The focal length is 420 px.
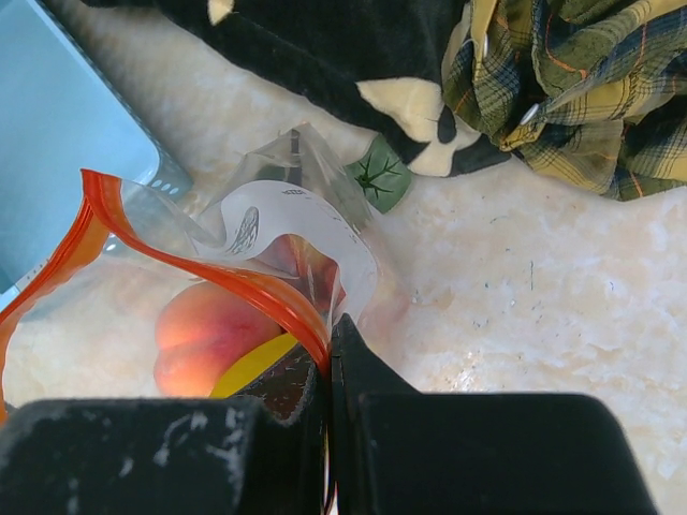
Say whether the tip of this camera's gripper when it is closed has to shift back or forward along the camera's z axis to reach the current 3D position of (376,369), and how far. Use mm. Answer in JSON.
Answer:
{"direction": "back", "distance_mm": 58}

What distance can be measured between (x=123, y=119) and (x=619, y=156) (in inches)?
17.00

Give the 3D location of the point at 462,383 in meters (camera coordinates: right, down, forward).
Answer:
(0.100, 0.103, 0.354)

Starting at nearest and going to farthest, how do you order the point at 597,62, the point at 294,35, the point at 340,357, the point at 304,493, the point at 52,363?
the point at 304,493
the point at 340,357
the point at 597,62
the point at 294,35
the point at 52,363

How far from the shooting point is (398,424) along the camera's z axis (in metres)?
0.033

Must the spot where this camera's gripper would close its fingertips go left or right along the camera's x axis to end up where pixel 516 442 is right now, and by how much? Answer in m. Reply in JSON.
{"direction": "right", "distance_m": 0.017}

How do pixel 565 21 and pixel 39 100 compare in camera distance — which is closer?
pixel 565 21

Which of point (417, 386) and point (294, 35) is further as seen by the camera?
point (417, 386)

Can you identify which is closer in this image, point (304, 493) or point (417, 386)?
point (304, 493)

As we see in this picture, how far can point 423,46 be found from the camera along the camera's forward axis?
27.4 centimetres

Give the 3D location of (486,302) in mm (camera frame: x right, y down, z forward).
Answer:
(122, 35, 357)

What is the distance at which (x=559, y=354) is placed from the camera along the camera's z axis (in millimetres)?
350

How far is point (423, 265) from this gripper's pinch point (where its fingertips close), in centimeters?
22.7

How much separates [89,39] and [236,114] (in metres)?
0.170

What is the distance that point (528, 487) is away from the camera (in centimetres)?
3.0

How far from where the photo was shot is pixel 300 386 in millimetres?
81

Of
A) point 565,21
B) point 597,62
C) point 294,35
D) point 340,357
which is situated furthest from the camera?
point 294,35

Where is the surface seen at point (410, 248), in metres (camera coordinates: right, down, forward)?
(0.058, -0.011, 0.366)

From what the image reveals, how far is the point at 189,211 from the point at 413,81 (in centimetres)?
22.7

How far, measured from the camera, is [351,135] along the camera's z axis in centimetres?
37.6

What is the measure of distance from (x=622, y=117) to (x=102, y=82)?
1.231ft

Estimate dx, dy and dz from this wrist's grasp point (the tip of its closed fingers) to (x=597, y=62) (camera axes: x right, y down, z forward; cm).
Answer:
(12.9, -11.8, 5.6)

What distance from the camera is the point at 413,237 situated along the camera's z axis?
1.202ft

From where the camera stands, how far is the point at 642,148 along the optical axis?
0.319 meters

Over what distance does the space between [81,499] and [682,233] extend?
0.443 m

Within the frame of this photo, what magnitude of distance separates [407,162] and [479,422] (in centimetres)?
30.7

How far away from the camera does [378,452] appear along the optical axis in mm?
32
